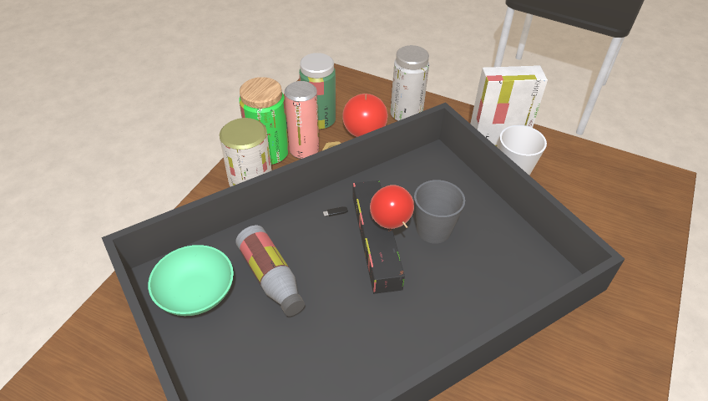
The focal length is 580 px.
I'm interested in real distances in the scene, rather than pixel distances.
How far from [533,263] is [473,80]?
1769 mm

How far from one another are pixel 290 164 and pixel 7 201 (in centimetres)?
153.8

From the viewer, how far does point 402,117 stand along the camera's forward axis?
1.08m

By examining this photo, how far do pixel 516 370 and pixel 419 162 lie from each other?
40.2 cm

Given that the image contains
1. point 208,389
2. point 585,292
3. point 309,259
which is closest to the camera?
point 208,389

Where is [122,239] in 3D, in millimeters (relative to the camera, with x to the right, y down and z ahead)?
(-323, 54, 803)

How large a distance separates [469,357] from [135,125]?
1919 millimetres

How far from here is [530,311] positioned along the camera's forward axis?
728 millimetres

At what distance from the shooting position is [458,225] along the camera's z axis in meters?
0.92

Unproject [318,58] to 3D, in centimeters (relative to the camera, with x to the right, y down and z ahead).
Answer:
(-6.2, -24.7, 100.3)

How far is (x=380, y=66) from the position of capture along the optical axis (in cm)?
256.8

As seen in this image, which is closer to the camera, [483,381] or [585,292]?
[483,381]

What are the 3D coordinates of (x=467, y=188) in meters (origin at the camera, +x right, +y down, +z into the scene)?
(0.191, -0.020, 0.973)

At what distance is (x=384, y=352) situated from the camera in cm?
76.5

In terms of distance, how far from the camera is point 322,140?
3.457 feet

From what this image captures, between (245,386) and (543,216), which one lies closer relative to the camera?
(245,386)

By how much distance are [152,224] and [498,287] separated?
506mm

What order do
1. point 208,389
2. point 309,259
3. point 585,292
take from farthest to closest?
point 309,259 > point 585,292 > point 208,389

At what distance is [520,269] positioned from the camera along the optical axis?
861 millimetres

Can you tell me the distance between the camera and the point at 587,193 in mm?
974

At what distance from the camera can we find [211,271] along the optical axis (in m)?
0.84

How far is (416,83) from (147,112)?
1616mm

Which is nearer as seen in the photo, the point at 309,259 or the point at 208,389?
the point at 208,389
